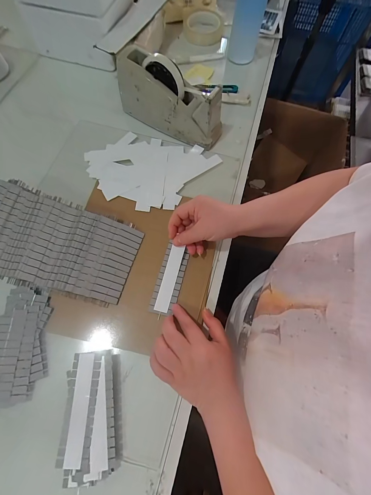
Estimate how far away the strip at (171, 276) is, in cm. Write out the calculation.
Edges: (178, 247), (158, 318)
Actual size ~ 11.8 cm
Apparent size = sqrt((178 - 158)**2 + (318 - 247)**2) = 74 px
Focal length ~ 240 px
Depth = focal length * actual size / apparent size = 240 * 11.8 / 74 = 38.3 cm
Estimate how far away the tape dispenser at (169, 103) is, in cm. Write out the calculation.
Edges: (116, 67), (221, 128)
Actual size ~ 23.3 cm
Apparent size = sqrt((221 - 116)**2 + (128 - 67)**2) = 121 px
Depth = focal length * actual size / apparent size = 240 * 23.3 / 121 = 46.2 cm
